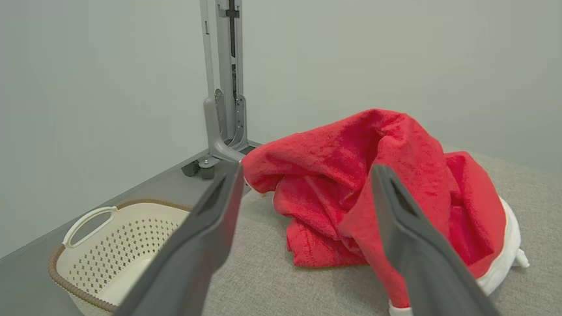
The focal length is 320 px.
### How far back from the lens is the surface at (x=99, y=0)? Reply in plain English.
It's roughly 62.7 centimetres from the lens.

### For this photo, is the surface at (x=81, y=264) or the surface at (x=275, y=283) closer to the camera? Reply in plain English.
The surface at (x=275, y=283) is the nearer one.

### the surface at (x=260, y=187) vs the surface at (x=549, y=98), which is further away
Reply in plain English.
The surface at (x=549, y=98), I'd say.

